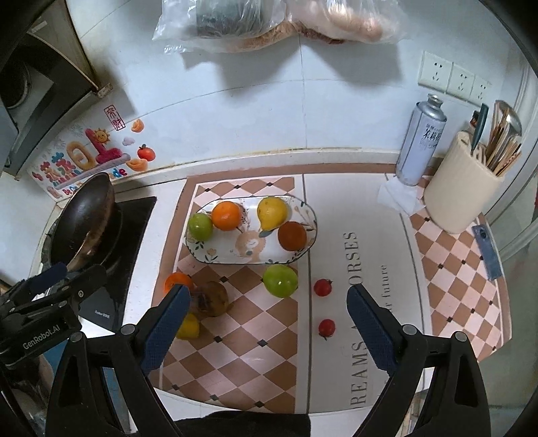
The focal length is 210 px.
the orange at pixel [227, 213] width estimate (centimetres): 6
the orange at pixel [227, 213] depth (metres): 0.41
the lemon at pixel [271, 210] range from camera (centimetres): 39
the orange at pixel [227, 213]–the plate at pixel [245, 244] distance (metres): 0.07
